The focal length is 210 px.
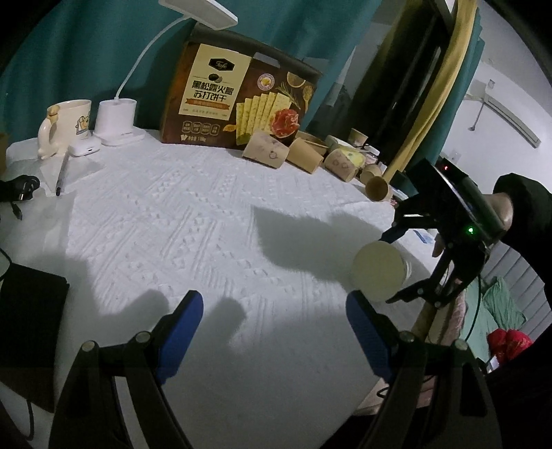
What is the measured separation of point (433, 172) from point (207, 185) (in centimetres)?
28.7

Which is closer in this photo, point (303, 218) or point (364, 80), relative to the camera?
point (303, 218)

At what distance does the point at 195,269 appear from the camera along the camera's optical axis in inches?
7.19

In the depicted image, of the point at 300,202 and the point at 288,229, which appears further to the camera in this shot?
the point at 300,202

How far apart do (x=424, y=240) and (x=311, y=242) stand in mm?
455

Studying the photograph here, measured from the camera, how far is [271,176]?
408mm

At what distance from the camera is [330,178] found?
548mm

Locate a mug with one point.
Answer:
(67, 121)

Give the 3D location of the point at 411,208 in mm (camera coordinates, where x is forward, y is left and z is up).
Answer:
(237, -182, 37)

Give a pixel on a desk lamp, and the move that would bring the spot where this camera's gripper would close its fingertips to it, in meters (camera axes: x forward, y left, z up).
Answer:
(115, 119), offset (0.141, 0.299, 0.255)

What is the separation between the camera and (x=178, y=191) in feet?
0.847

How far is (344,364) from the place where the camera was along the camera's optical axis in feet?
0.528

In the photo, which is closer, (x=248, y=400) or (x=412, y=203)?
(x=248, y=400)

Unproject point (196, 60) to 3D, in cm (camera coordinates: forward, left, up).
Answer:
(26.8, 14.0, 31.9)

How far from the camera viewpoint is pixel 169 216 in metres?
0.218

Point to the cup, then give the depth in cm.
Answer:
[377,272], 22.4 cm

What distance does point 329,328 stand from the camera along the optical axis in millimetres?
188

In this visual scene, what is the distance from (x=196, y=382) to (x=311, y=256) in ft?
0.640

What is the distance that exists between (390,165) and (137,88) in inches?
47.21

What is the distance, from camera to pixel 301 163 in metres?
0.497
